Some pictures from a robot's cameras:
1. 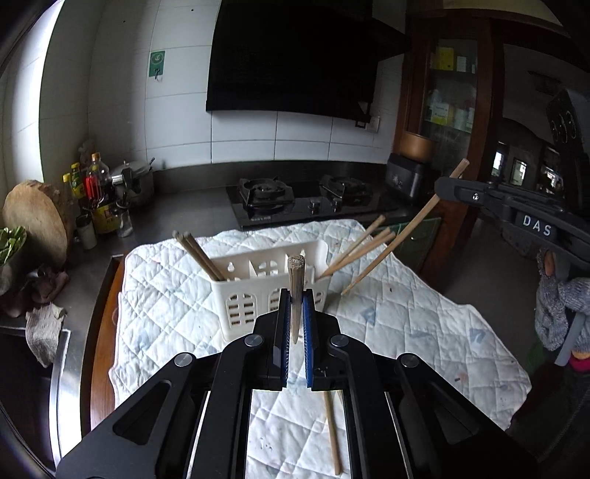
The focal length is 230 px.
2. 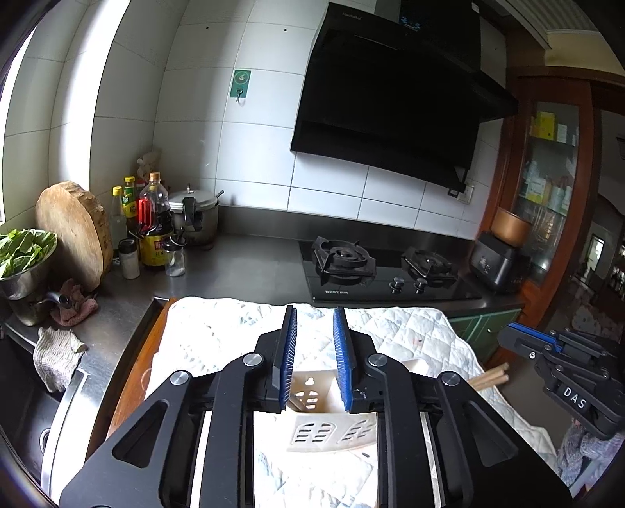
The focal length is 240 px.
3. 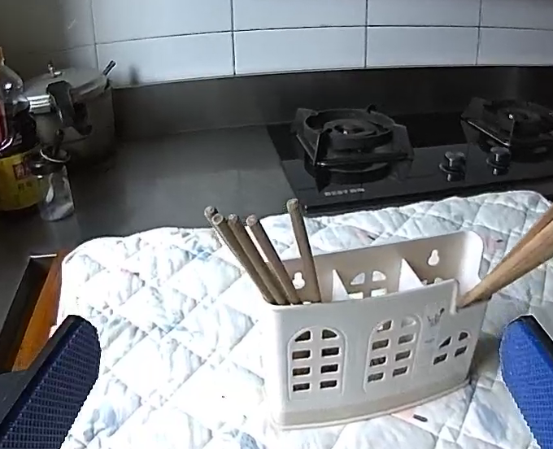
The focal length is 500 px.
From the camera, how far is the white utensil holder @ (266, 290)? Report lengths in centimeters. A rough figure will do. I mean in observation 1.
approx. 31 cm
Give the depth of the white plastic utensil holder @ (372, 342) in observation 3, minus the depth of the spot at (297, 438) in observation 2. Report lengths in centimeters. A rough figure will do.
14 cm
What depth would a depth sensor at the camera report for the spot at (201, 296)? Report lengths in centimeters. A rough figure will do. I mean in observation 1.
approx. 43 cm
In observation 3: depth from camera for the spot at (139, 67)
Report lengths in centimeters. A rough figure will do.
approx. 112 cm
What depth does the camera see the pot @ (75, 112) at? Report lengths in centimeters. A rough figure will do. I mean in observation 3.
approx. 87 cm
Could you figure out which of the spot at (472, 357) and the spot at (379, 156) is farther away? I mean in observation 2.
the spot at (379, 156)
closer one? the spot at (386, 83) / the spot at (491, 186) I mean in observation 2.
the spot at (386, 83)
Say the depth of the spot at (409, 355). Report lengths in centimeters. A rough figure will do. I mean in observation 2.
approx. 48 cm
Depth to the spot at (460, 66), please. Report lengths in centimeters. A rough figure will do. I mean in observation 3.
approx. 122 cm
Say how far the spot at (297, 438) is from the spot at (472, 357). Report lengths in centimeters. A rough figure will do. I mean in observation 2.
approx. 49 cm
